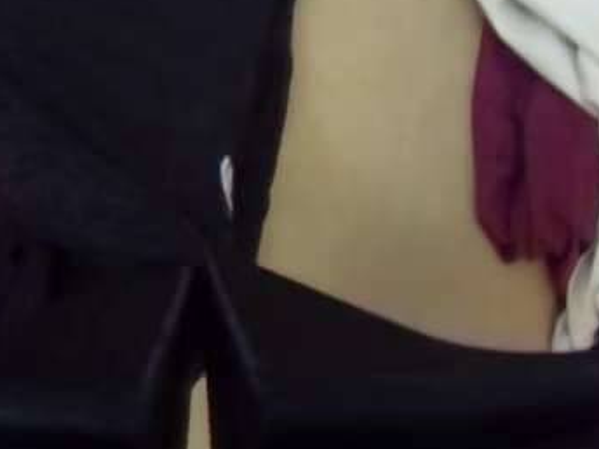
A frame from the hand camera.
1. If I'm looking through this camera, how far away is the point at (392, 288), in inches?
9.6 inches
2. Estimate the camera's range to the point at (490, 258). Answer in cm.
26.7 centimeters
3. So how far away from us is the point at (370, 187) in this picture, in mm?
244 millimeters
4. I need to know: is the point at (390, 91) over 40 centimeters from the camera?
nope
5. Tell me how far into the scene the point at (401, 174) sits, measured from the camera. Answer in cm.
25.1 centimeters
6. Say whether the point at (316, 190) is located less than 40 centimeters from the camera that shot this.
yep
